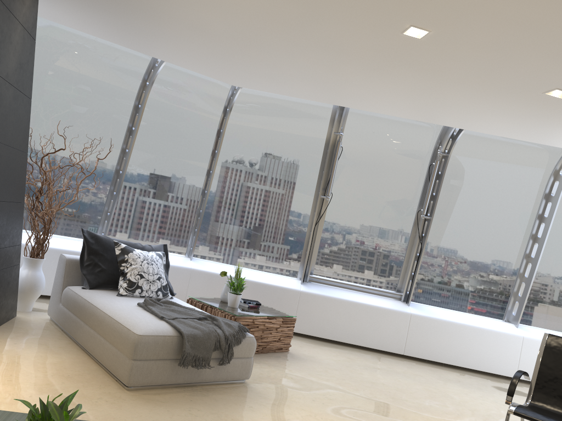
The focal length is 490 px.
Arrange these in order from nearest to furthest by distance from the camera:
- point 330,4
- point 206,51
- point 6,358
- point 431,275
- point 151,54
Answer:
point 330,4 < point 6,358 < point 206,51 < point 151,54 < point 431,275

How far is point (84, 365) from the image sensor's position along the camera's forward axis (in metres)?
3.90

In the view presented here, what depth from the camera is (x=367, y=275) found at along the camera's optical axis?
7.14 metres

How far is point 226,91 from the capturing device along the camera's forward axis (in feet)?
21.3

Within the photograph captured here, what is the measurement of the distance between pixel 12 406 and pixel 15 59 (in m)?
2.39

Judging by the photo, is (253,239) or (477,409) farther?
(253,239)

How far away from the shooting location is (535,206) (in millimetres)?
6716

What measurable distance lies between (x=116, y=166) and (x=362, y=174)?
10.9ft

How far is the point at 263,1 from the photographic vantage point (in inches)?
133

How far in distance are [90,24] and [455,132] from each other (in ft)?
14.6

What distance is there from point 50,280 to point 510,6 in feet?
18.1

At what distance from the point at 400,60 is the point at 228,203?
3760 millimetres

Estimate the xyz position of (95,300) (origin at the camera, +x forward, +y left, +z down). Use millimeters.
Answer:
(4365, 1666, 810)

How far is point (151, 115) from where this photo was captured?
20.9 feet

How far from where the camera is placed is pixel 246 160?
6.90 meters

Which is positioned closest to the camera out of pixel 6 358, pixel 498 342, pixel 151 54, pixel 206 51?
pixel 6 358

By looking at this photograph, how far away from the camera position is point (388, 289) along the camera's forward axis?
7.16 metres

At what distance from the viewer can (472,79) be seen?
4.02 m

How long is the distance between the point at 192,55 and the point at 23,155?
5.98ft

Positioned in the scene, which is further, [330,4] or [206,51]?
[206,51]

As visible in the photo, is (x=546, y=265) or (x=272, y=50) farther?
(x=546, y=265)

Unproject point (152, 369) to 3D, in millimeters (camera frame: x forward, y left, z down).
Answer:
(3635, 957, 1191)

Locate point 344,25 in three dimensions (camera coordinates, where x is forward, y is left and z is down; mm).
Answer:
(3497, -459, -1331)
